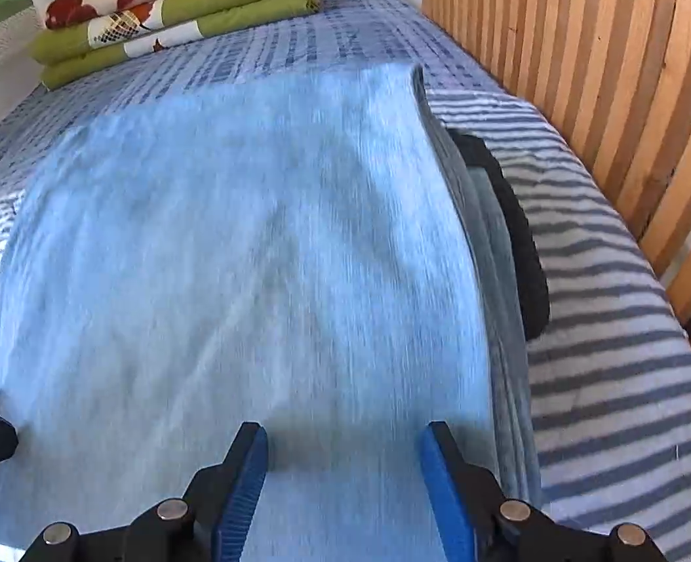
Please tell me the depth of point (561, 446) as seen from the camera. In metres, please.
About 0.195 metres.

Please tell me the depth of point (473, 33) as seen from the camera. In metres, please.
About 0.677 metres.

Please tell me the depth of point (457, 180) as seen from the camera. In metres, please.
About 0.157 metres.

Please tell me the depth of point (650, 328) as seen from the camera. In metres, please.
About 0.238 metres.

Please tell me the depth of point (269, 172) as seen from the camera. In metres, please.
About 0.182 metres.

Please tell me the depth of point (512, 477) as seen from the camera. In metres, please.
About 0.104 metres.

